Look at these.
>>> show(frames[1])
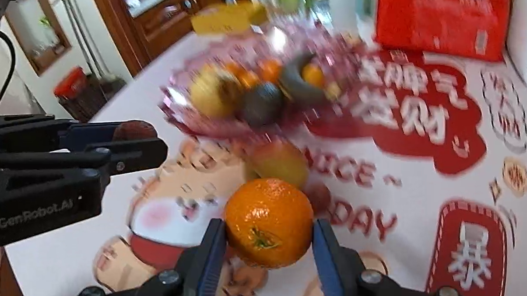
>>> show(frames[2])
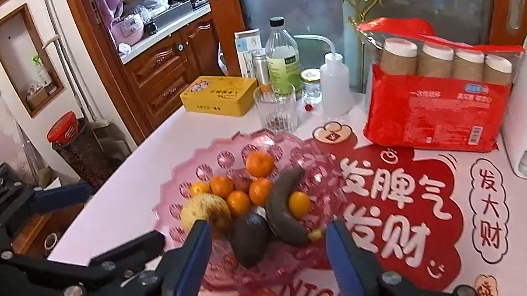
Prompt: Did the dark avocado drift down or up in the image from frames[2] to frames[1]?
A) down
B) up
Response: B

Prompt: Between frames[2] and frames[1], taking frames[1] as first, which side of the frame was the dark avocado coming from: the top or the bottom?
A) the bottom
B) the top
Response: B

